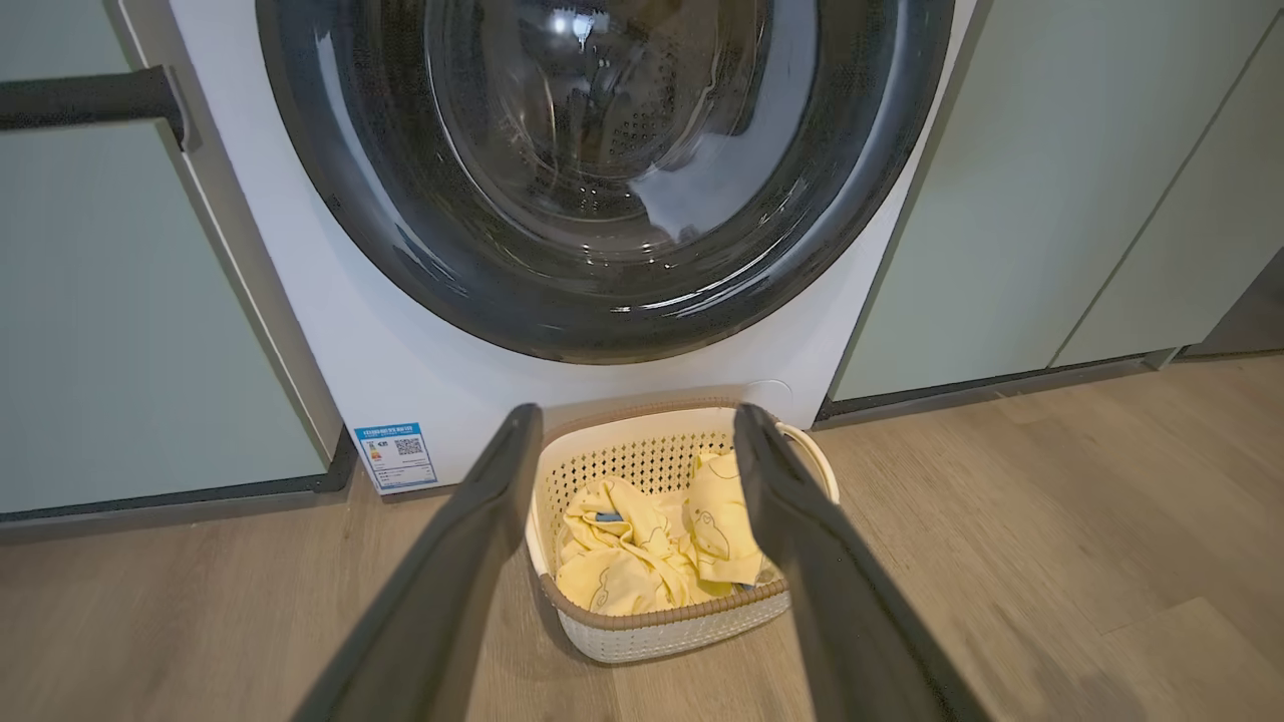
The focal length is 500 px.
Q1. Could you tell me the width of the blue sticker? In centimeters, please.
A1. approximately 7.1 cm

